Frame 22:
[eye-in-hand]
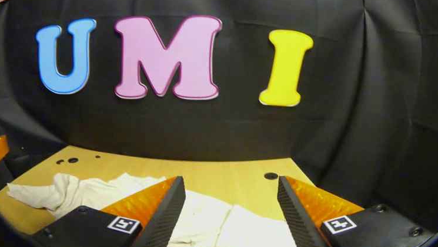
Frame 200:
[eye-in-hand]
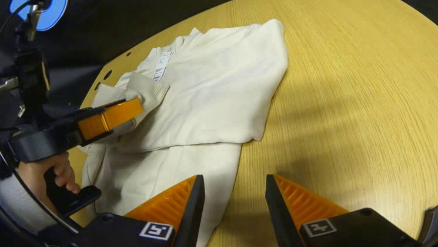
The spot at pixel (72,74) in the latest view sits 28.4 in from the camera.
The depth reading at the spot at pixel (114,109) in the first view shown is 18.9 in.
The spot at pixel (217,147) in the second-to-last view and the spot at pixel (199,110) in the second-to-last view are 5.6 in apart.
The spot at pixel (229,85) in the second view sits 9.8 in from the camera.
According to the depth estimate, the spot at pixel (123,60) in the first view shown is 16.6 in from the camera.
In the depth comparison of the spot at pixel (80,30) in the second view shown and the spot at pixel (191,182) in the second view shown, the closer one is the spot at pixel (191,182) in the second view shown.
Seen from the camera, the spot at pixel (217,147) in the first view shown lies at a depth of 22.4 in.
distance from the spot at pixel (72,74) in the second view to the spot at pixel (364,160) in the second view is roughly 43.8 in
